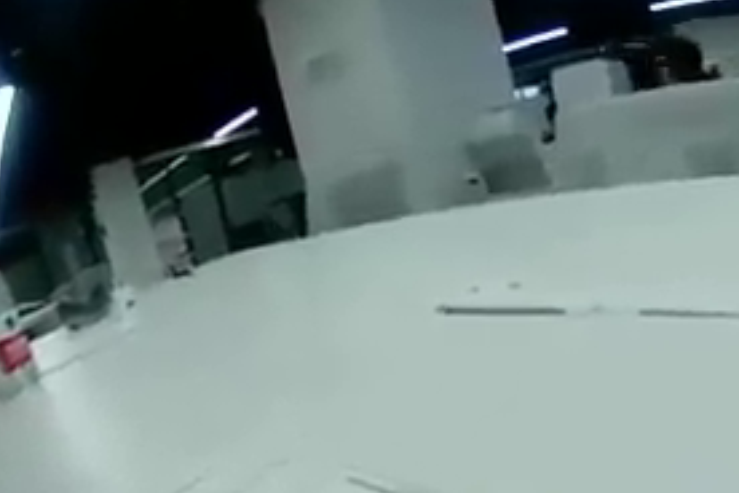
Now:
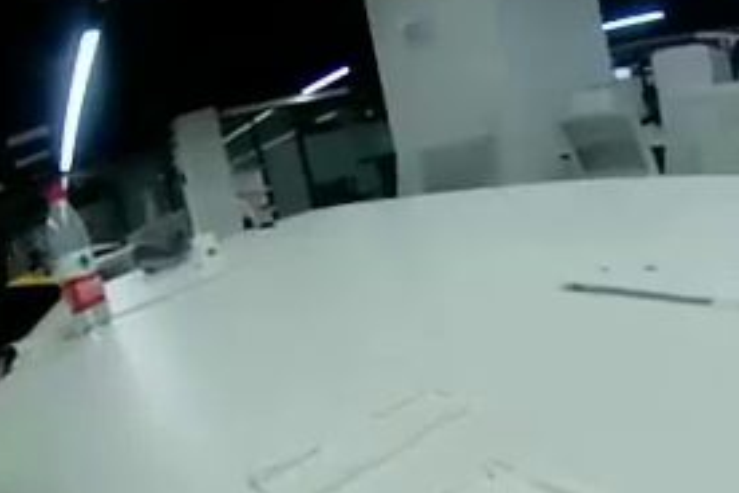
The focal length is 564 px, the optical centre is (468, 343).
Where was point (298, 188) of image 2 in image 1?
[215, 232]
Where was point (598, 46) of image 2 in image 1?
[500, 68]
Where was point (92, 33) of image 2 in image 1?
[7, 89]
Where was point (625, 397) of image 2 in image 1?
[472, 403]
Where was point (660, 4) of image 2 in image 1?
[562, 20]
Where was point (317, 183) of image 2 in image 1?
[233, 226]
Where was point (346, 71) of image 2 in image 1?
[255, 111]
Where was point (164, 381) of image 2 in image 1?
[89, 428]
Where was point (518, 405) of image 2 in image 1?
[381, 419]
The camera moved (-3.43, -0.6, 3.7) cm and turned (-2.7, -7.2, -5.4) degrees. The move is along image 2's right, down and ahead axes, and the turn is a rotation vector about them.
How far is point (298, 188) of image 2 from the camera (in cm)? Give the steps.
Match in image 1: (215, 232)
Lens distortion: too large to triangulate
Depth by eye ≈ 534.8 cm
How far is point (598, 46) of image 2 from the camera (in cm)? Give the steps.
Match in image 1: (500, 68)
Lens distortion: too large to triangulate
Depth by eye ≈ 304.0 cm
